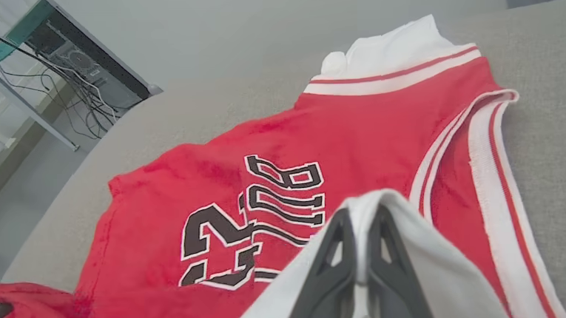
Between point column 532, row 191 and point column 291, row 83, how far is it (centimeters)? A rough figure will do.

29 cm

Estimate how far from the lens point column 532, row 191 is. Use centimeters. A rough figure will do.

18 cm

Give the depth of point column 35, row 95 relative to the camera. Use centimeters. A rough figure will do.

205 cm

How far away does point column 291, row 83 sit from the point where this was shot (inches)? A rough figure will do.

16 in

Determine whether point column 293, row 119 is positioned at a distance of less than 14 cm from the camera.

no

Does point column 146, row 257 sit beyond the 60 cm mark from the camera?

no

